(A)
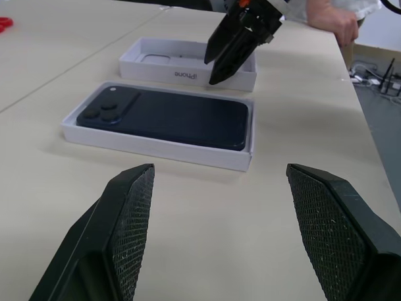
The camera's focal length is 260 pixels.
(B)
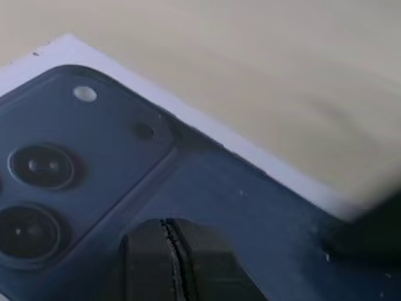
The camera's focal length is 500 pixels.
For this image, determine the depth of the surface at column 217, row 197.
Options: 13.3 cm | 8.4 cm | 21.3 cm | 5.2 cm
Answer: 13.3 cm
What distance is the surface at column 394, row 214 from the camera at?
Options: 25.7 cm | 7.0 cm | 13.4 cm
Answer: 13.4 cm
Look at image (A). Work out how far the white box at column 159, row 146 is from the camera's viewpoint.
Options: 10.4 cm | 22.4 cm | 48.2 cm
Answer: 22.4 cm
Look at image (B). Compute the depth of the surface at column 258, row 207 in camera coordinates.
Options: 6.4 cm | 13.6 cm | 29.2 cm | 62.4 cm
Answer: 13.6 cm
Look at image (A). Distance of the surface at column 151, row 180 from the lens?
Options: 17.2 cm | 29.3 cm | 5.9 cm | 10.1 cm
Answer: 10.1 cm
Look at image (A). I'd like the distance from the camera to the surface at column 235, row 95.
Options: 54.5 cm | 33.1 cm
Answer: 33.1 cm
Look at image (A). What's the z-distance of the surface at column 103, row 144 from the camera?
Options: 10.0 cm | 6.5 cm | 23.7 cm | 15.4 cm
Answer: 23.7 cm
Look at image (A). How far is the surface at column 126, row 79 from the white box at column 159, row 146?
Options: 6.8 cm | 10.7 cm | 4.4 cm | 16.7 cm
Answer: 16.7 cm
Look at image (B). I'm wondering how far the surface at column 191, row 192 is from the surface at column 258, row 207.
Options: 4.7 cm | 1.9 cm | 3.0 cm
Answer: 1.9 cm
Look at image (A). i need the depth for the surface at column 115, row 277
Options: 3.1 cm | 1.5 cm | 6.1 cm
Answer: 6.1 cm
